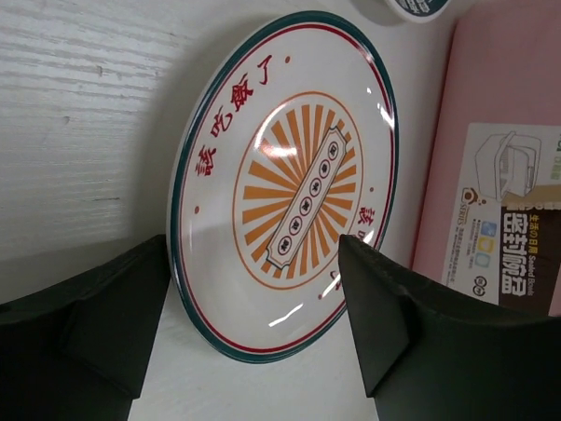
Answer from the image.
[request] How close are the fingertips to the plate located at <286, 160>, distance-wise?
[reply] 2 in
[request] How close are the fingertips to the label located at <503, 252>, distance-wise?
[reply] 10 in
